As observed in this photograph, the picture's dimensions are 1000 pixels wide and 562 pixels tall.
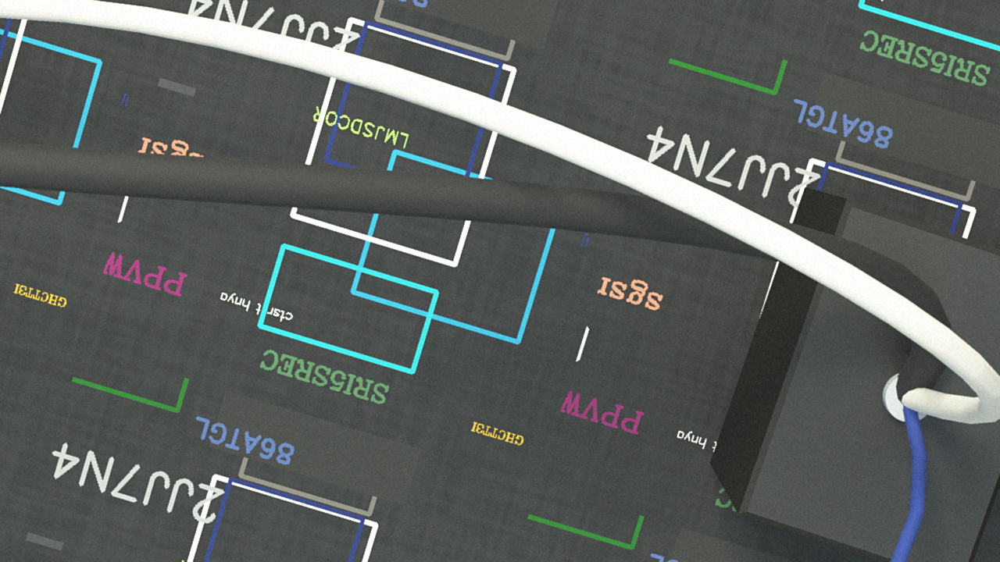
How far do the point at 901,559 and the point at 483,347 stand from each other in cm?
20.9

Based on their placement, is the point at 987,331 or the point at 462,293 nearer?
the point at 987,331

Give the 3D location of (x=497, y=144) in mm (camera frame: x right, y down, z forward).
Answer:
(-1, -49, 775)

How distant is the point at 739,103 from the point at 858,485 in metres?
0.16

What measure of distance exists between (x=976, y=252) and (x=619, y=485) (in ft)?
0.57

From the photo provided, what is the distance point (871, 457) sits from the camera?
2.235 ft

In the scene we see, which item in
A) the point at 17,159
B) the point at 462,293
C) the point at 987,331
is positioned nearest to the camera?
the point at 17,159

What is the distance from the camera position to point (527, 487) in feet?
2.58

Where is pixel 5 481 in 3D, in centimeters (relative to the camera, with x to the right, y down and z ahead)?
(-18.2, 7.4, 78.6)

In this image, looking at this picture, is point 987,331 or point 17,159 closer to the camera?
point 17,159

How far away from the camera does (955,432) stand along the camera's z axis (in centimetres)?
68.0

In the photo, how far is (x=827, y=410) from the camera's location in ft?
2.23

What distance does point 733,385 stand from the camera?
30.77 inches

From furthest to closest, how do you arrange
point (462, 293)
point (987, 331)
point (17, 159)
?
point (462, 293)
point (987, 331)
point (17, 159)

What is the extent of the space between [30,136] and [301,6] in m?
0.11

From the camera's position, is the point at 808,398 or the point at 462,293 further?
the point at 462,293

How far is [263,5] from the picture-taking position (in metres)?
0.77

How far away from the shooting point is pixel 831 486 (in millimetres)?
682

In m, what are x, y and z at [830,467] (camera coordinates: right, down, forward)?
(0.105, 0.059, 0.681)

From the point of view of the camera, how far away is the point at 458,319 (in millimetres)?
780

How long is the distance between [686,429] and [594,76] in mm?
133

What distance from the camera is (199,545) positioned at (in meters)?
0.79
